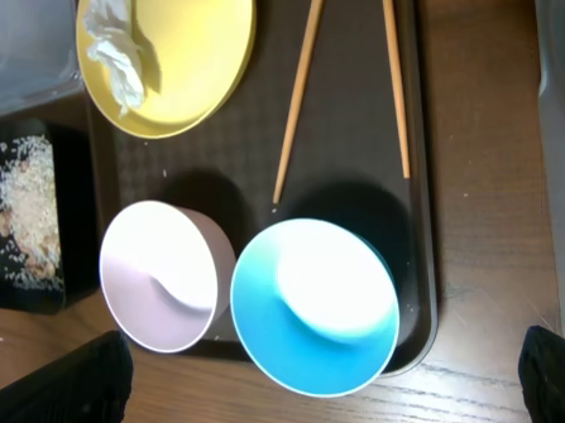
line length the spot at pixel (501, 244) to the blue bowl near (315, 304): 0.139 meters.
scale pixel: Not found.
camera depth of the spot at pixel (123, 193): 0.399 meters.
the spot at pixel (156, 354) depth: 0.402 meters.
